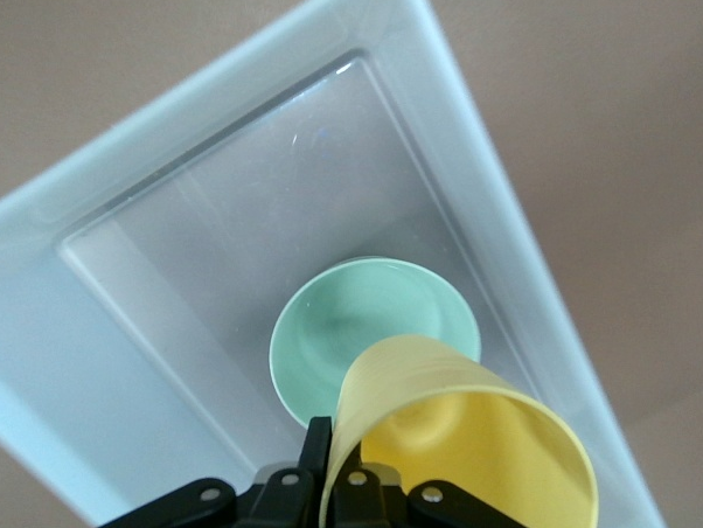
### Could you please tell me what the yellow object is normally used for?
Holding drinks

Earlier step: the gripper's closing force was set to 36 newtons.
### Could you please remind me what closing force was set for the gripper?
The closing force was set to 36 newtons.

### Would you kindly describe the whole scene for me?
A black gripper is holding a yellow cup over a translucent plastic bin. Inside the bin is a round, mint-green bowl, and the bin rests on a plain brownish surface.

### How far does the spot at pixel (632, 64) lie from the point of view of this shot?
26.0 cm.

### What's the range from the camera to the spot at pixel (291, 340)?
28.6 cm.

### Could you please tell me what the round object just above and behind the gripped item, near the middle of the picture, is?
It is a mint-green bowl.

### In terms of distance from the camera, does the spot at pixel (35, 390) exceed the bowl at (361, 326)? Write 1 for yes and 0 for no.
0

